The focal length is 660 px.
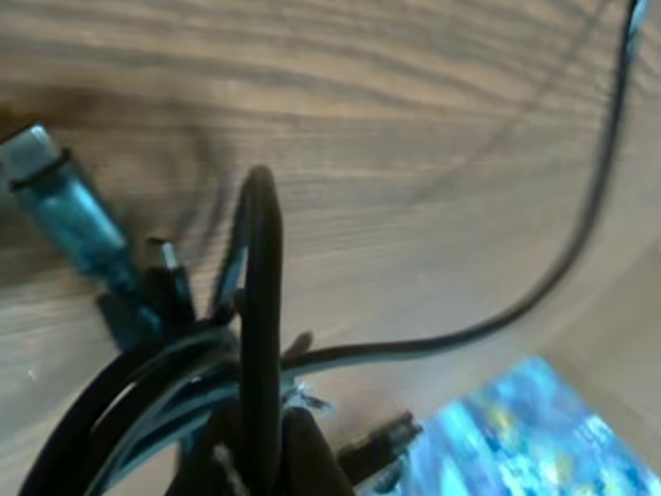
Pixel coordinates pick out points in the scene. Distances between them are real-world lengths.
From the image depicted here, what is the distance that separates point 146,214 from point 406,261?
0.159m

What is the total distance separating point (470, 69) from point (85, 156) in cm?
12.0

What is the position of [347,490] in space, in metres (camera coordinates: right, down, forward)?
(0.002, 0.025, 0.069)

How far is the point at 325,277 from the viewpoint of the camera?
9.49 inches

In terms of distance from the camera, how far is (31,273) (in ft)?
0.443

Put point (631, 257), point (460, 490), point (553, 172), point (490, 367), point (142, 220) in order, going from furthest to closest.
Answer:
1. point (460, 490)
2. point (631, 257)
3. point (490, 367)
4. point (553, 172)
5. point (142, 220)

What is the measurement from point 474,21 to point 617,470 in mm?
905

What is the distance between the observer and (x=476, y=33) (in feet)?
0.593

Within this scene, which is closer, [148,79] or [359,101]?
[148,79]

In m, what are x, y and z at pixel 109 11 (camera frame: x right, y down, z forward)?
(-0.035, -0.038, 0.100)

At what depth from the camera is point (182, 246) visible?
165 millimetres

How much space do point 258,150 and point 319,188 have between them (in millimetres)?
37

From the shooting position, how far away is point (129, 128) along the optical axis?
0.402 ft

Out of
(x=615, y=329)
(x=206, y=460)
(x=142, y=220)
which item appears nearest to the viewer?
(x=206, y=460)

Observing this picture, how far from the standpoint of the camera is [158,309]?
5.69 inches

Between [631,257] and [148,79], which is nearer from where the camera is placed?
[148,79]

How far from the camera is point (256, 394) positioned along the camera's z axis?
86 millimetres

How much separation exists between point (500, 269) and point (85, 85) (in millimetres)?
341

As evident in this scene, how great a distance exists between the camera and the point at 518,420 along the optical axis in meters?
1.020

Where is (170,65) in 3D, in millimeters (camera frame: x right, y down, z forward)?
(-30, -34, 117)

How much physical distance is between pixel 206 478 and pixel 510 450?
1046 mm

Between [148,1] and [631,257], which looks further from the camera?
[631,257]

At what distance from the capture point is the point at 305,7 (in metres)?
0.129
